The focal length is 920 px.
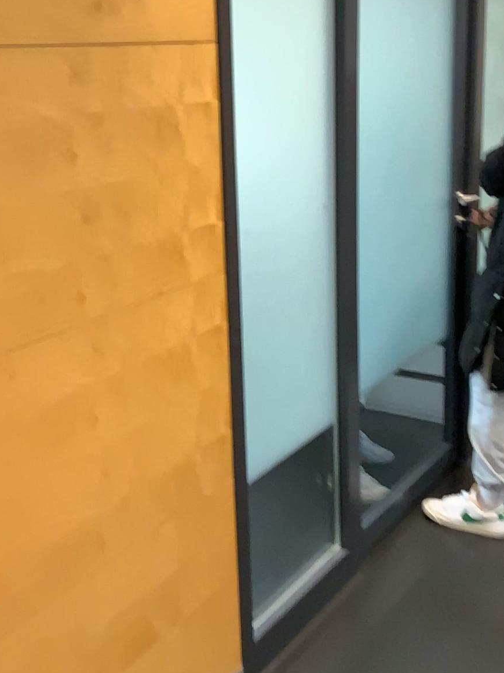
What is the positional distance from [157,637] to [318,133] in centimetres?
133

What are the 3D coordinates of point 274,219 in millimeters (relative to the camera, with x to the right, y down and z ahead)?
(57, -291, 2304)

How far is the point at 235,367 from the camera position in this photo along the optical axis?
221 centimetres

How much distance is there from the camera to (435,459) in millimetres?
3459

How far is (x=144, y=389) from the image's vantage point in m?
1.90

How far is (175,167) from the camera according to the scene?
189cm

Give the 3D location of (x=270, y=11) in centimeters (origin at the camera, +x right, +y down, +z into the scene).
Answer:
(5, -77, 215)

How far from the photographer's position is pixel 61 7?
60.6 inches

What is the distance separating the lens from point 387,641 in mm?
2536

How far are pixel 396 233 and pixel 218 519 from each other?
1.33 metres

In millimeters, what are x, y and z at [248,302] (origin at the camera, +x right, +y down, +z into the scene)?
(-8, -82, 2222)

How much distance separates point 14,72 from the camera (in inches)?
57.8

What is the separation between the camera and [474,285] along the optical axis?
3085mm

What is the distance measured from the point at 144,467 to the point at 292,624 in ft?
2.89

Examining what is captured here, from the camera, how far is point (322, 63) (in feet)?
7.91
